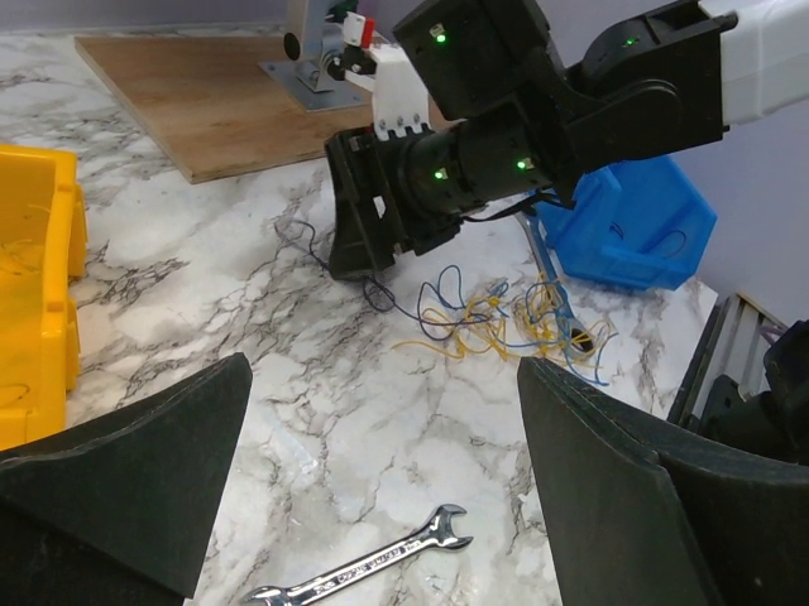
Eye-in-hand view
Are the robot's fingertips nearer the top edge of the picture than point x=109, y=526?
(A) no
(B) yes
(B)
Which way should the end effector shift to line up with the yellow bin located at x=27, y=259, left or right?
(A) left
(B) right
(A)
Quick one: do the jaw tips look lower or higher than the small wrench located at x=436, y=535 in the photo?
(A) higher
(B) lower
(A)
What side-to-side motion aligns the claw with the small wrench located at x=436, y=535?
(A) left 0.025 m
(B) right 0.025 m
(B)
